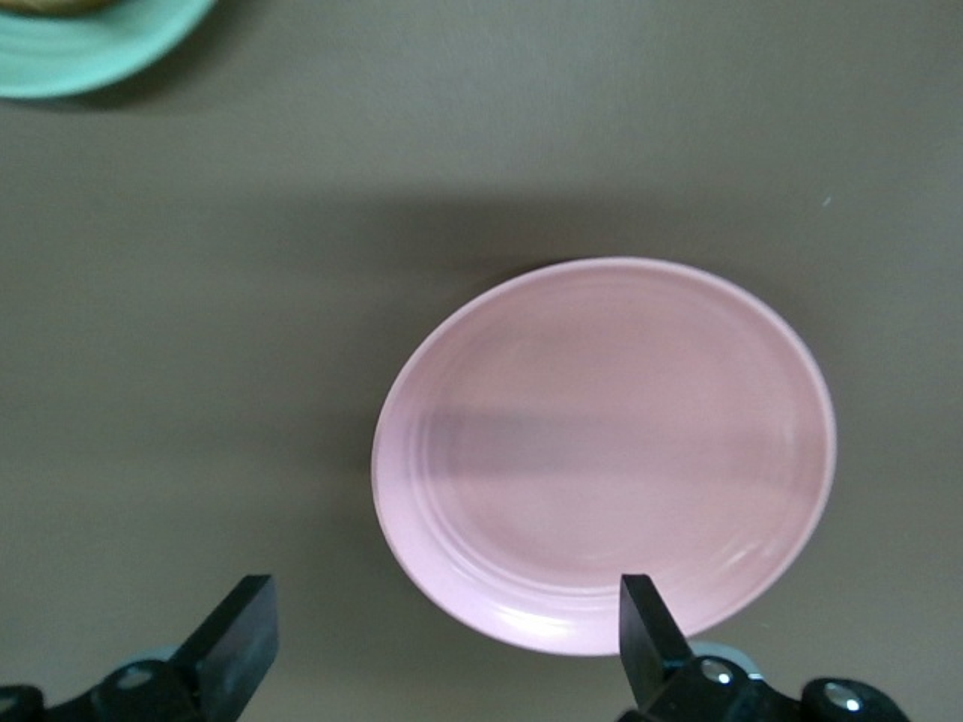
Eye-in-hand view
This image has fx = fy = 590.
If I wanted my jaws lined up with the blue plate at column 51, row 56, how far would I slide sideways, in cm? Left by 14.5 centimeters
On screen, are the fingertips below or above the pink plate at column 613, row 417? Below
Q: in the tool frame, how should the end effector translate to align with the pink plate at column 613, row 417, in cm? Right by 6.9 centimeters, up by 3.0 centimeters
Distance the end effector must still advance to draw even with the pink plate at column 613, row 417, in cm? 10.8 centimeters
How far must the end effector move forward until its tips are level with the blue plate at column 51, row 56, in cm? 5.7 centimeters
